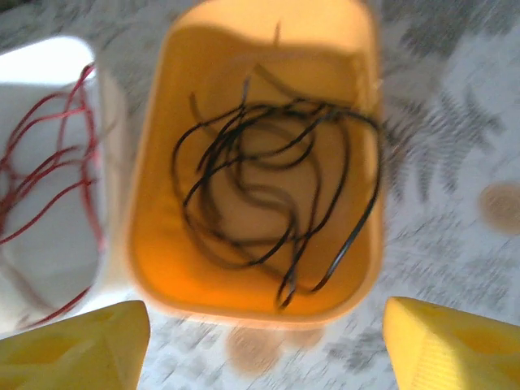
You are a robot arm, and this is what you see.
> Say whether the white tray at [32, 244] is less than 190 mm from the pincer tips.
No
> Horizontal alignment with the orange tray at [163, 269] requires moving which way, left or right? Reply in plain English.
For the orange tray at [163, 269], it's left.
> The orange tray at [163, 269]: how far in front of the fingers, along the direction the hand points, in mm? No need to be exact. Reply in plain English.
110 mm from the fingertips.
